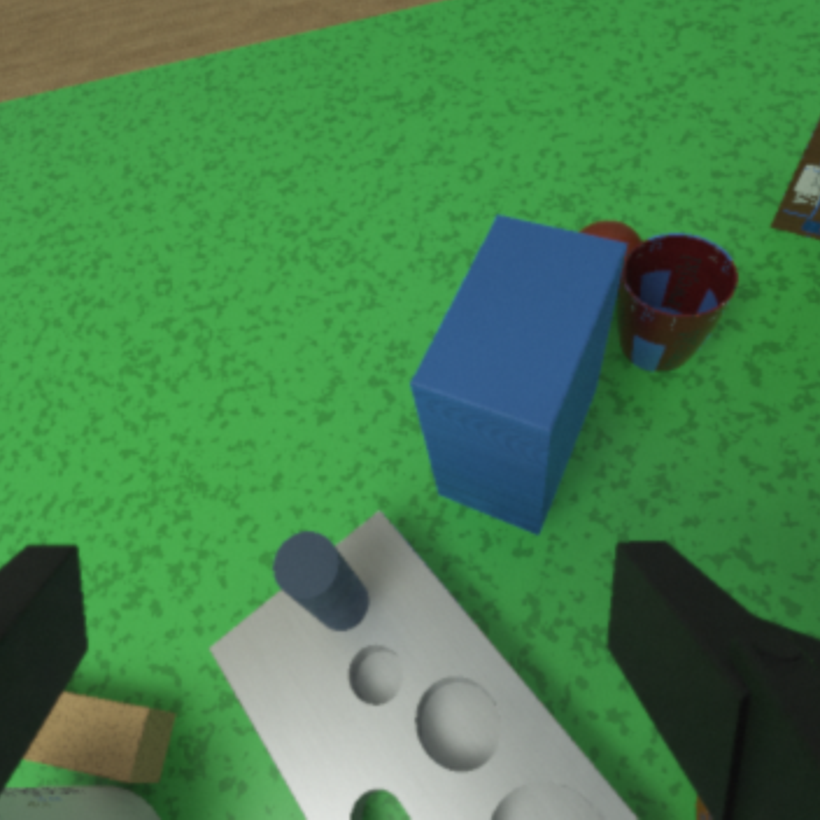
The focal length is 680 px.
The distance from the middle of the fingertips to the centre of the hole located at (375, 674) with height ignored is 3.1 centimetres.
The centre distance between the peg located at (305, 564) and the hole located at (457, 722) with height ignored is 6.6 centimetres.
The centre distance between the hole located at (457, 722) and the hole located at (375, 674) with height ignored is 3.6 centimetres.
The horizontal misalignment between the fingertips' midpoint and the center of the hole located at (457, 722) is 0.7 centimetres.
